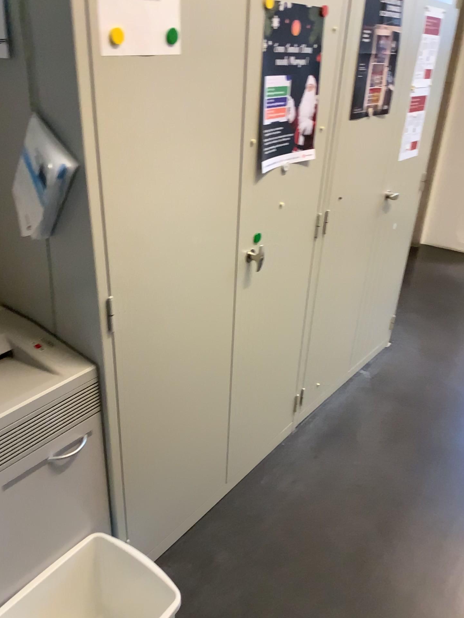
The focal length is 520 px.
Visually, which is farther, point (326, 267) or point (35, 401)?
point (326, 267)

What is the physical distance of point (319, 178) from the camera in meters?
1.79

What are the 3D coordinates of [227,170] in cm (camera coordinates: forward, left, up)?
(137, 1, 37)

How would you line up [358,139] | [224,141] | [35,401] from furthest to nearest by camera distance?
[358,139] > [224,141] > [35,401]

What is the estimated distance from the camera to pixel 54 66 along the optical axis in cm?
99

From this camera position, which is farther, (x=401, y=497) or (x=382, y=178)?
(x=382, y=178)

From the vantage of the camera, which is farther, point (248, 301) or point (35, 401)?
point (248, 301)

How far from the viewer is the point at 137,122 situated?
1076mm

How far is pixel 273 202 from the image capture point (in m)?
1.58

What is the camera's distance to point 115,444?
136 centimetres

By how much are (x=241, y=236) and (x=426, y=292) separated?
2637 millimetres

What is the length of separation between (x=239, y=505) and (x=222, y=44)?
152 centimetres

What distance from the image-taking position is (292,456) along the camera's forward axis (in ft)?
7.05

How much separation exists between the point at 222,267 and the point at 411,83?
1.24 m

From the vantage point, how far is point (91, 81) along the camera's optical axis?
38.1 inches

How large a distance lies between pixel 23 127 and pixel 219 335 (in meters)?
0.80

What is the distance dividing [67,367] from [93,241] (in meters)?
0.33

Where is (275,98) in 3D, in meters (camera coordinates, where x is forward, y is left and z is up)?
(1.41, -0.12, 0.58)

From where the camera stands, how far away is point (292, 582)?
1.65m

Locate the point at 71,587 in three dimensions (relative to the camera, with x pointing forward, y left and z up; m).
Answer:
(1.39, 0.43, -0.74)

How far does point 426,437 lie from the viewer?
2294 mm

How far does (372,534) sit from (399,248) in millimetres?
1377

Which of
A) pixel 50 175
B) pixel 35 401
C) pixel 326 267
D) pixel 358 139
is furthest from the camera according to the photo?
pixel 326 267
